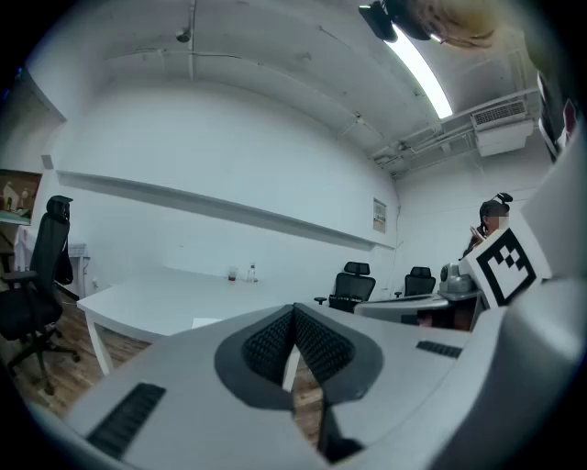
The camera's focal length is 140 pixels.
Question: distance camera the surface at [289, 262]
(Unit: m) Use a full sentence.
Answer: From where the picture was taken, the surface at [289, 262] is about 1.580 metres away.

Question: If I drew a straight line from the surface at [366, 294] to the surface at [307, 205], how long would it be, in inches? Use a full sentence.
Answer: The segment joining the surface at [366, 294] and the surface at [307, 205] has a length of 52.2 inches.

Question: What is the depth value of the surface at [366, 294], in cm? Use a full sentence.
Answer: The camera is separated from the surface at [366, 294] by 156.0 centimetres.

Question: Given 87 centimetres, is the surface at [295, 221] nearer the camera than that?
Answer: no

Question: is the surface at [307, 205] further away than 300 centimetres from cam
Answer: no

